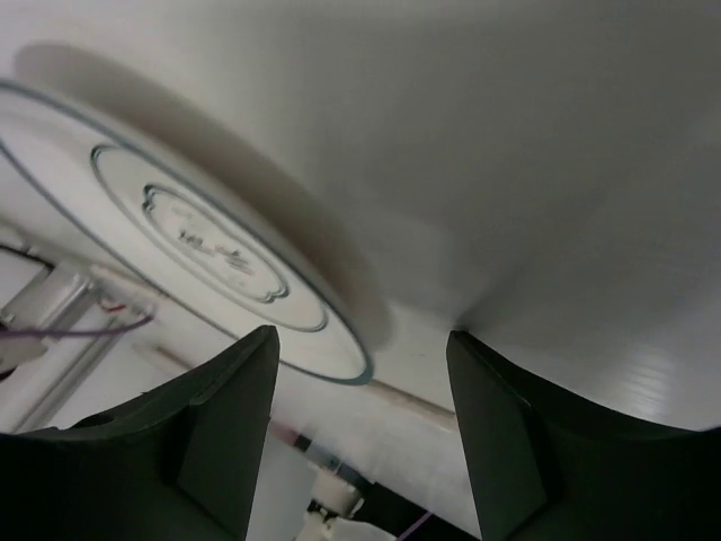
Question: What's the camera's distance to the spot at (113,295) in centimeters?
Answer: It's about 49.6 centimetres away.

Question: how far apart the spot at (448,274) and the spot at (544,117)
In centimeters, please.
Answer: My estimate is 5.3 centimetres.

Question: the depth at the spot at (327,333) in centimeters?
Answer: I'd say 19.3 centimetres.

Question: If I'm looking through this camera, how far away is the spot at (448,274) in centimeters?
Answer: I'd say 11.2 centimetres.

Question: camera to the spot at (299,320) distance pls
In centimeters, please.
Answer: The depth is 20.4 centimetres.

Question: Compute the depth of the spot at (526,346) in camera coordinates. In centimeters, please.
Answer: Around 12.3 centimetres.

